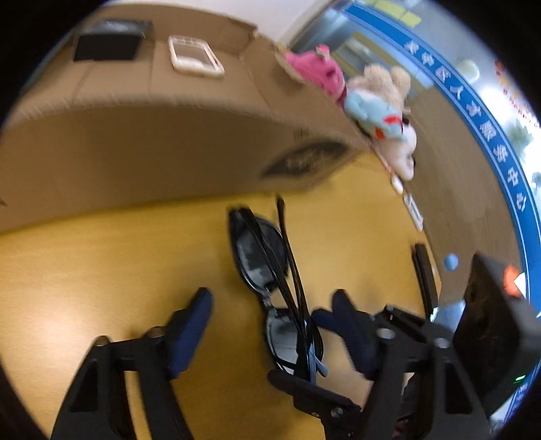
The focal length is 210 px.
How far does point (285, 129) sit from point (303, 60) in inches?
15.55

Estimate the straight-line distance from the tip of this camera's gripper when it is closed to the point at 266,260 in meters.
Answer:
0.018

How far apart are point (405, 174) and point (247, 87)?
507 mm

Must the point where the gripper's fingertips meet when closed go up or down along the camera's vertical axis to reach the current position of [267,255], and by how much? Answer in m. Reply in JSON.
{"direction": "up", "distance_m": 0.021}

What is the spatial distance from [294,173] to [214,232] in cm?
7.9

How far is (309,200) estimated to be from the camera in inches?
9.00

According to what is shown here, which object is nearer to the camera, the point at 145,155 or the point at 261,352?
the point at 145,155

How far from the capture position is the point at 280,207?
0.179 m

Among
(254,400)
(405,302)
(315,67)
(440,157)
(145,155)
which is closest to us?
(145,155)

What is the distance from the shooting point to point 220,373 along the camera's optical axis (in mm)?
109

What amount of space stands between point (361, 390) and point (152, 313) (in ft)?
0.712

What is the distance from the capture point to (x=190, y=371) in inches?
3.89

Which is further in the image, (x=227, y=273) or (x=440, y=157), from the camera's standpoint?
(x=440, y=157)

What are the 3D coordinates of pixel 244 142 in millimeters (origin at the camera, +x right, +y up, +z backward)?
(-14, 49, -102)

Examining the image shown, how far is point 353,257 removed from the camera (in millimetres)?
235

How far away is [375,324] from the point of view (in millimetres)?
80

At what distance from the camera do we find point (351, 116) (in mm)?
412

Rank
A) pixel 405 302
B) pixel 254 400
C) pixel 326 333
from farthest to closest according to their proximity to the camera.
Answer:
1. pixel 405 302
2. pixel 326 333
3. pixel 254 400

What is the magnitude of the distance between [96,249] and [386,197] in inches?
19.40

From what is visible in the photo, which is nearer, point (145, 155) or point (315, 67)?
point (145, 155)

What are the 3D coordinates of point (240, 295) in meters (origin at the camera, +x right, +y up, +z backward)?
(-0.022, -0.043, -0.140)

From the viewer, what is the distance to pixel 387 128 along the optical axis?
369mm

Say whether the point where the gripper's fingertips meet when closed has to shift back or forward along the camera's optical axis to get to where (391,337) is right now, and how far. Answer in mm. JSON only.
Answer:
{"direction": "back", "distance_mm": 61}

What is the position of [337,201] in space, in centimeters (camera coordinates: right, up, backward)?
(8.7, 4.3, -26.4)

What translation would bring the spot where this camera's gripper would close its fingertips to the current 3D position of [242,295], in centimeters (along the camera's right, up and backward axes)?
(-2.0, -0.8, -1.0)

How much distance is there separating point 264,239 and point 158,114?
3.83 inches

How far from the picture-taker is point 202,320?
3.49 inches
